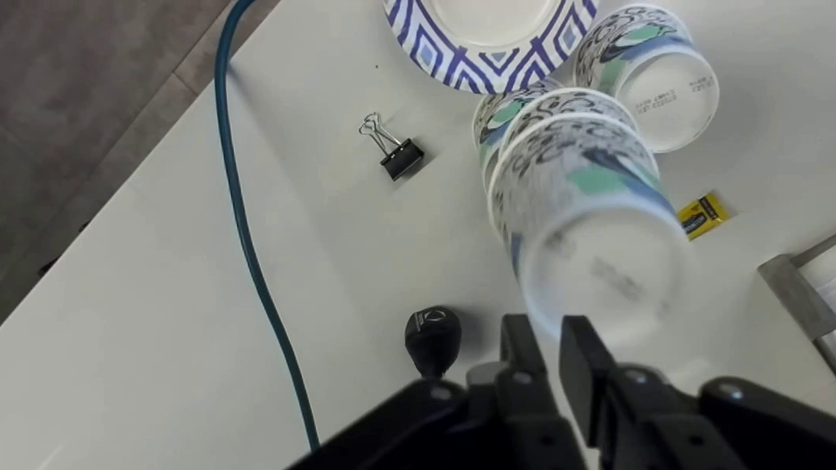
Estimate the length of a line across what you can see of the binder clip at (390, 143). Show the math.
Real span ~ 5.5 cm
Edge pixels: (368, 115), (410, 168)
Apparent span = sqrt((410 - 368)**2 + (168 - 115)**2) = 68 px
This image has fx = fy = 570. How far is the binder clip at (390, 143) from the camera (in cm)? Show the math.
Depth = focal length * real span / apparent span = 570 * 5.5 / 68 = 46.1 cm
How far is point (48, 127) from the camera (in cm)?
142.8
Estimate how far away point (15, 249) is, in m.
1.628
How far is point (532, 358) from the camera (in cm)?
14.0
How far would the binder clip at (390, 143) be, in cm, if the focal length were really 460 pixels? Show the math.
Depth = focal length * real span / apparent span = 460 * 5.5 / 68 = 37.2 cm
